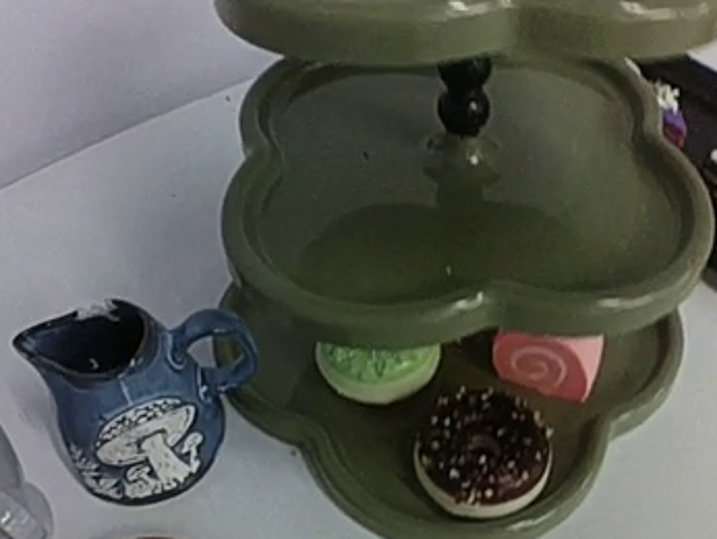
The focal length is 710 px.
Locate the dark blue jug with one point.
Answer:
column 133, row 411
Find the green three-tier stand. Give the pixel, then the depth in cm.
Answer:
column 448, row 224, 30 cm
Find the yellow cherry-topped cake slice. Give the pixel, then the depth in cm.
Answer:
This photo doesn't show any yellow cherry-topped cake slice.
